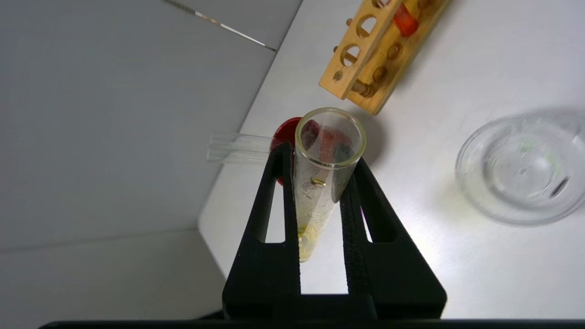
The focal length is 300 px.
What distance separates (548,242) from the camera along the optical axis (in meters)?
0.250

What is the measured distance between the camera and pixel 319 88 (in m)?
0.432

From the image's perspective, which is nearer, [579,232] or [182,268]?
[579,232]

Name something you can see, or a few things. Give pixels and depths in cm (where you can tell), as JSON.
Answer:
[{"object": "empty clear tube", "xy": [238, 147]}, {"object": "red cup", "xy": [286, 132], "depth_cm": 35.9}]

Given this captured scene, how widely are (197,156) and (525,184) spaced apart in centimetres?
47.2

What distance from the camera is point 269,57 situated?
49.5cm

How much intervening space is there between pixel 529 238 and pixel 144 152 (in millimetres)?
500

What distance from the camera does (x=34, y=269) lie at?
483mm

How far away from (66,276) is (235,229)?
0.319 metres

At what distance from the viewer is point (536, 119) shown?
0.260 m

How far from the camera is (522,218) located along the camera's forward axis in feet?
0.862

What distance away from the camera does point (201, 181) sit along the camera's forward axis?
0.588m

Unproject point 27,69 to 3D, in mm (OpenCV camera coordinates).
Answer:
(-291, -103, 325)

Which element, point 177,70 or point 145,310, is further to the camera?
point 145,310

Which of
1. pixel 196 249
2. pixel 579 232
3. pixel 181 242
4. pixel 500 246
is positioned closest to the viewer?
pixel 579 232

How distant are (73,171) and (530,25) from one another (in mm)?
572

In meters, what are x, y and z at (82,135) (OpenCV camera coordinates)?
(-0.283, -0.037, 0.399)

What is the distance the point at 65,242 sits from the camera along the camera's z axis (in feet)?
1.600
